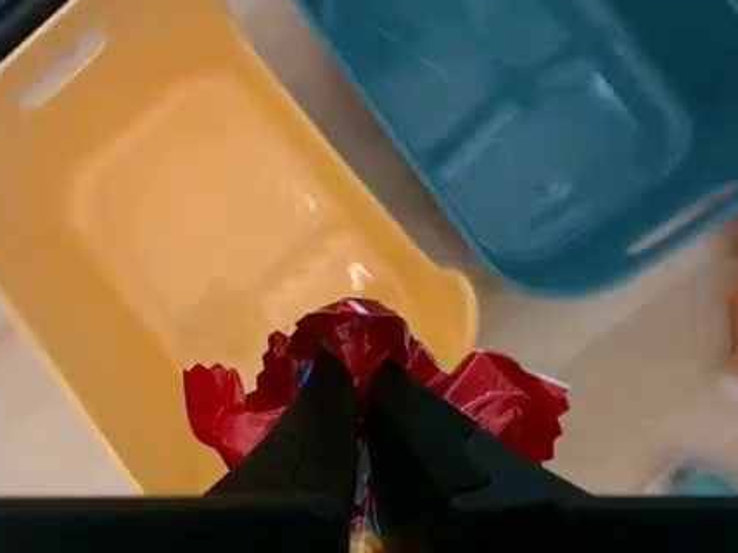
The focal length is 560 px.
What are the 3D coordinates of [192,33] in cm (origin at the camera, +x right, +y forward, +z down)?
(-7.9, 24.5, -10.8)

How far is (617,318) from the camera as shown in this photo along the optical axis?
27.3 cm

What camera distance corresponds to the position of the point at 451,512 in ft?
0.189

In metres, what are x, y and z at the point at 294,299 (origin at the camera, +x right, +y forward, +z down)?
(-0.037, 0.276, 0.012)

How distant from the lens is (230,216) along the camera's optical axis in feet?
0.915

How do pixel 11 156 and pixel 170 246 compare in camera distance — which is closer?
pixel 11 156

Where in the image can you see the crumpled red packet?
[353,337]

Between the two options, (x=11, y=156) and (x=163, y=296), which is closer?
(x=11, y=156)

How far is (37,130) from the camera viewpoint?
0.241 meters

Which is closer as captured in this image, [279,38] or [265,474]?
[265,474]

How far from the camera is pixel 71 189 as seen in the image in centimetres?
27.5

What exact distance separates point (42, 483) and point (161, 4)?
245 millimetres

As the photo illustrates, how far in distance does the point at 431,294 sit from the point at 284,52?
14.9cm

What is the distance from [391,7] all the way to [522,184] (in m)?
0.108

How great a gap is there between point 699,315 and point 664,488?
0.081 m

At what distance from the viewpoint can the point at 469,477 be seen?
63 millimetres

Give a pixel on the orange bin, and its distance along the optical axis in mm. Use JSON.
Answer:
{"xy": [173, 232], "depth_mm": 280}

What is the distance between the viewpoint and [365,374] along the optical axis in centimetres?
9.9

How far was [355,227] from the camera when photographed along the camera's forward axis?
0.273m
